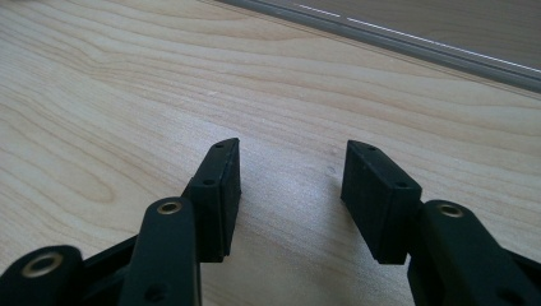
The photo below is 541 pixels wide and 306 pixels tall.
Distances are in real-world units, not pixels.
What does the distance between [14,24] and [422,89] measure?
234 mm

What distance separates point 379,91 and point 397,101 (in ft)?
0.033

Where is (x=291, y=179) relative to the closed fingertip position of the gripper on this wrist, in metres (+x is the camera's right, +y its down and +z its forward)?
(0.000, 0.004, 0.004)

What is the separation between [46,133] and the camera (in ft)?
0.413

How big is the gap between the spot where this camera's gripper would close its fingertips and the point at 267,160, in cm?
1.3

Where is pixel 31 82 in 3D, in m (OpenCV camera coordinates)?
(-0.122, -0.036, 0.141)

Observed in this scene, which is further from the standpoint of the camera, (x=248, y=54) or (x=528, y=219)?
(x=248, y=54)

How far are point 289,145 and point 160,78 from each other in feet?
0.251

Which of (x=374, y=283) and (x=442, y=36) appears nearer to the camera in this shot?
(x=374, y=283)

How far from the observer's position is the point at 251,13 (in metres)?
0.169

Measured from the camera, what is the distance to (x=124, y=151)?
12.1 cm

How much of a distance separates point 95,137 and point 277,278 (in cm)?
10.1

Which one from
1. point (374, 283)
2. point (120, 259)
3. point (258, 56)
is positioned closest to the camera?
point (120, 259)

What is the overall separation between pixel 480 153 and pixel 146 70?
167 mm

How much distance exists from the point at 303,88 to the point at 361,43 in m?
0.048

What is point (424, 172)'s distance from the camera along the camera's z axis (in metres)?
0.119

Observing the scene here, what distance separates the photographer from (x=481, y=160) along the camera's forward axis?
0.122m

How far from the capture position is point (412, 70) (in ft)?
0.484

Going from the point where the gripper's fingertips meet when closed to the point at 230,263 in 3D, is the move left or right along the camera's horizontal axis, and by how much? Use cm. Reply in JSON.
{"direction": "left", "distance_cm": 2.3}

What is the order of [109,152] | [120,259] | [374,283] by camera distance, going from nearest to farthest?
[120,259] < [374,283] < [109,152]

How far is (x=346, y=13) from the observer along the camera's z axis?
0.560 ft

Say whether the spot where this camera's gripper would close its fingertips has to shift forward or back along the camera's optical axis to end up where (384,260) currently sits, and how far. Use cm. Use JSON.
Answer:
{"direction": "back", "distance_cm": 3.6}

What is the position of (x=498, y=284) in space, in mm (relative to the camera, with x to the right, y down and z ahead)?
(39, 23, 47)

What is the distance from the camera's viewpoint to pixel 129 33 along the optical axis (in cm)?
16.0

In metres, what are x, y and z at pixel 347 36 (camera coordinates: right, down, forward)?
(0.045, -0.067, 0.159)

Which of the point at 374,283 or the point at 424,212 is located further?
the point at 374,283

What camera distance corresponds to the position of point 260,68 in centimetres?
14.7
